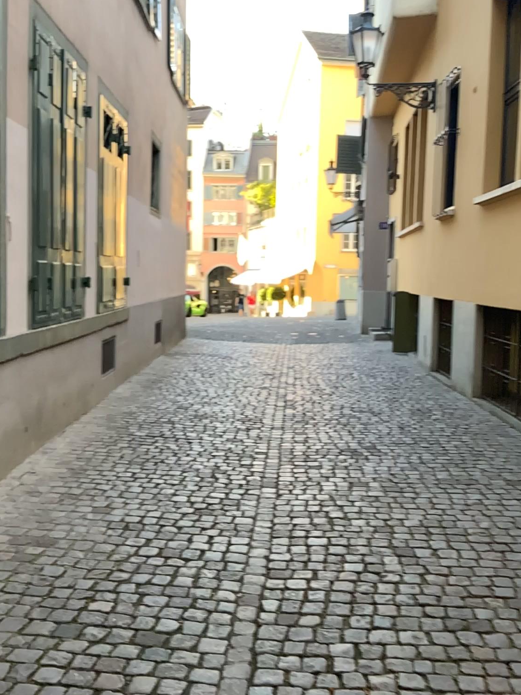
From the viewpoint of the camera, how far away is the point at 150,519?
12.9 ft

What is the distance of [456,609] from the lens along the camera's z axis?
295 centimetres

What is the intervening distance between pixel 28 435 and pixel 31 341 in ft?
2.02

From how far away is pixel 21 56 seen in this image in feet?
15.5

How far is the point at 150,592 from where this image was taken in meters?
3.10

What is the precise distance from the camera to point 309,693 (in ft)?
7.82

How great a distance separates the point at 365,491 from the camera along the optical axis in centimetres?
443

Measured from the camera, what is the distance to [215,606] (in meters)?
3.00

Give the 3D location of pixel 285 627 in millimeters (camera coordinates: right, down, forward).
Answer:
(93, 1045, 2830)

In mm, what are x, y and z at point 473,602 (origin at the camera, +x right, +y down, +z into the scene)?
(847, 1016, 3013)

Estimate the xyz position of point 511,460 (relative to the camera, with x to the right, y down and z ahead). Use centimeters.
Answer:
(167, 75, 500)

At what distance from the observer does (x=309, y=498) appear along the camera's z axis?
4.33 m

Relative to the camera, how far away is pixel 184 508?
4.12m
